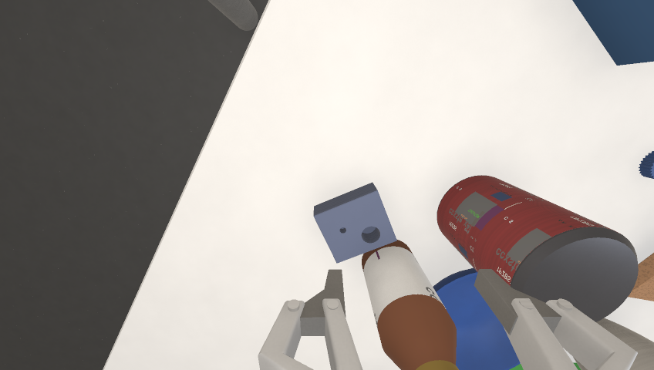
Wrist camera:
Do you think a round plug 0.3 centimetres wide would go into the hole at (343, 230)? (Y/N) Y
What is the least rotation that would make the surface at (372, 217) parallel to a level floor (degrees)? 0
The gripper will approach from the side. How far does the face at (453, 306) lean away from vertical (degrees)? 90
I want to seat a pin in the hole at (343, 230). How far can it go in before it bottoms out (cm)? 0.8
